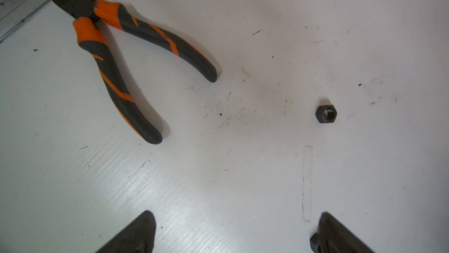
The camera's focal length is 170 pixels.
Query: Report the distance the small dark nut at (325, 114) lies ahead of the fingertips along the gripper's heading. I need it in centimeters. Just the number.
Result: 13
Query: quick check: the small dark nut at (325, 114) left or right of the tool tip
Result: right
